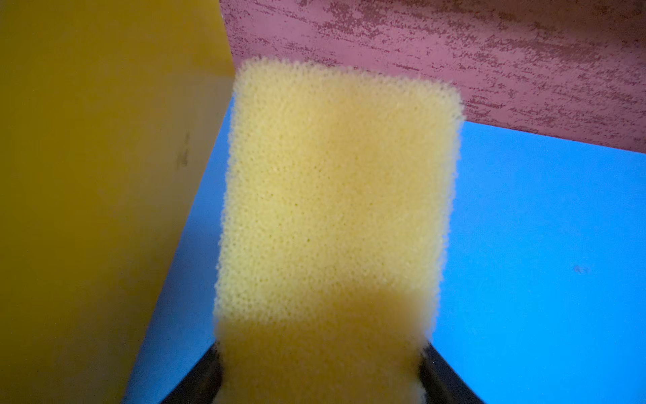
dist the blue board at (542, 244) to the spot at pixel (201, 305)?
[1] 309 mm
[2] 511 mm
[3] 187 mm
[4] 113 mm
[3]
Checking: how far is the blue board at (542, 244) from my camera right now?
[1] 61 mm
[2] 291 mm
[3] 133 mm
[3]
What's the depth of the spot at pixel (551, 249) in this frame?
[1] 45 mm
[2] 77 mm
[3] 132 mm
[3]
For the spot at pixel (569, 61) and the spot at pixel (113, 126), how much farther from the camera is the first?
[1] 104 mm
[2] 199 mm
[2]
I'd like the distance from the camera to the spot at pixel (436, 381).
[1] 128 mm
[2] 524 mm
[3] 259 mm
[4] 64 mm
[4]
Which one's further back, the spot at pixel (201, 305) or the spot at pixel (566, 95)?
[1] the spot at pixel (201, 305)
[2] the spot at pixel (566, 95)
[2]
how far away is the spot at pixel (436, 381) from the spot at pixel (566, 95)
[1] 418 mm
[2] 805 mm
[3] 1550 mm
[1]
